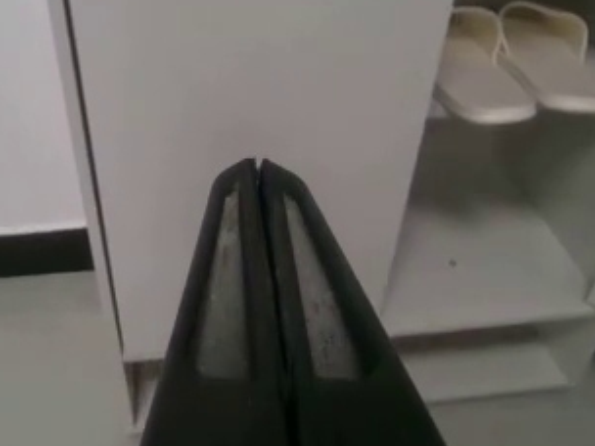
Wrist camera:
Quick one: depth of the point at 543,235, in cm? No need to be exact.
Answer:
77 cm
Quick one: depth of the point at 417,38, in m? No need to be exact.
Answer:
0.44 m
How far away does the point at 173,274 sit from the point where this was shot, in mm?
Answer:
516 mm
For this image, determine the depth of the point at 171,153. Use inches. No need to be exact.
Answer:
17 in
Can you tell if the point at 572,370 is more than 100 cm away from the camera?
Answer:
No
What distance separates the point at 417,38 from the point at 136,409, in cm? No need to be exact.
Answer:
47 cm
